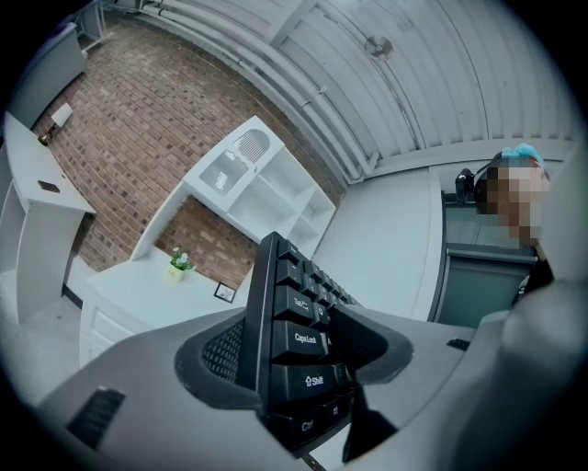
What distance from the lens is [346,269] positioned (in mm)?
1215

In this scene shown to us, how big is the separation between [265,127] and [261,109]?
2.058 ft

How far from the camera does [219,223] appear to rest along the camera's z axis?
0.992 meters

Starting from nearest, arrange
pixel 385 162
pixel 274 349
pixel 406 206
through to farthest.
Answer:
pixel 274 349 → pixel 406 206 → pixel 385 162

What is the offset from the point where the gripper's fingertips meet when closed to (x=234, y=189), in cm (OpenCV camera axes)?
(-35.2, -32.5, 63.6)

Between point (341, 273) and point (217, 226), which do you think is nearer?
point (217, 226)

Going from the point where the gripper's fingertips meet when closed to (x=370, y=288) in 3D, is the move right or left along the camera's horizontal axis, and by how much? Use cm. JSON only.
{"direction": "right", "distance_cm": 59.1}

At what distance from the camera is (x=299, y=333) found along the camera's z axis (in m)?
0.077

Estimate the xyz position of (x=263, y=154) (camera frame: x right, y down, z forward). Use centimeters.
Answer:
(-20.7, -55.1, 84.4)

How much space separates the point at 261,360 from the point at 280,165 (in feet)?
4.038

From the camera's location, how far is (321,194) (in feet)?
3.873

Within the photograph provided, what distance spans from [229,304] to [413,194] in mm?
1917

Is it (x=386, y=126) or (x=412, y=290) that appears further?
(x=386, y=126)

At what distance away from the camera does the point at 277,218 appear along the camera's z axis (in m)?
1.193

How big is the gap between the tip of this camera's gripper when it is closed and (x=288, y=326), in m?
0.037

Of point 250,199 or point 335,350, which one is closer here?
point 335,350

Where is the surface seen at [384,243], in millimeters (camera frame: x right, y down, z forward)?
(793, 67, 1087)

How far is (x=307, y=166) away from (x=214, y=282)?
1.451 m

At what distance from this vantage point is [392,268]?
0.926m

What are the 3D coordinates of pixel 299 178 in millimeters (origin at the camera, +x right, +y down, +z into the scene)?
(44, -494, 1133)

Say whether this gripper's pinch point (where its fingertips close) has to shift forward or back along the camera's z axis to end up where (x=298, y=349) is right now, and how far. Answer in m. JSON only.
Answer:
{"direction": "back", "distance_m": 0.043}

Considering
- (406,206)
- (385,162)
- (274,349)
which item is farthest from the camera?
(385,162)

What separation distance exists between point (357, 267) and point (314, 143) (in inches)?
58.01

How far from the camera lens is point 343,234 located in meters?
1.484

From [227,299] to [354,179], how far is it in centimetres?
182.6

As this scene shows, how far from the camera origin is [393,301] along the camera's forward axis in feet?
2.599

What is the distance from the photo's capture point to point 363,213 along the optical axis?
4.717ft
